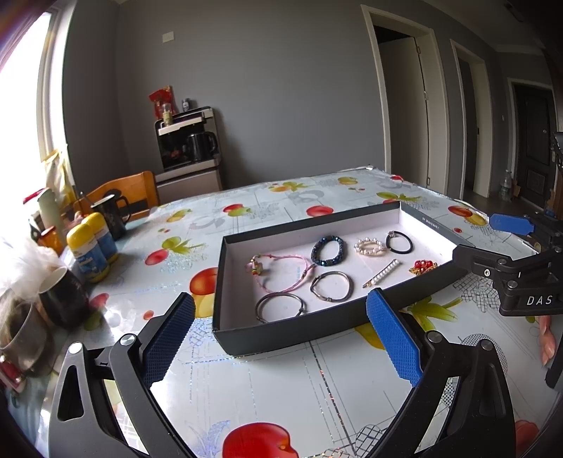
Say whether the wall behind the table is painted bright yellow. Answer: No, the wall is grey.
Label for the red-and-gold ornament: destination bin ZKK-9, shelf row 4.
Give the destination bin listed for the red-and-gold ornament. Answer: Bin ZKK-9
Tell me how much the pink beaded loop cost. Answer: Can't tell from the photo.
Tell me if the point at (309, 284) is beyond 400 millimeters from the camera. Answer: no
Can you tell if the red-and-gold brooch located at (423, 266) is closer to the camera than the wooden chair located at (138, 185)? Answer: yes
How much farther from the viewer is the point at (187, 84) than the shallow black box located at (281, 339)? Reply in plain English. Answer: 932 millimeters, approximately.
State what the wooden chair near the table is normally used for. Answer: It is normally used for sitting on.
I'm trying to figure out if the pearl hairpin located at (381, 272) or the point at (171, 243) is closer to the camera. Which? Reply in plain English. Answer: the pearl hairpin located at (381, 272)
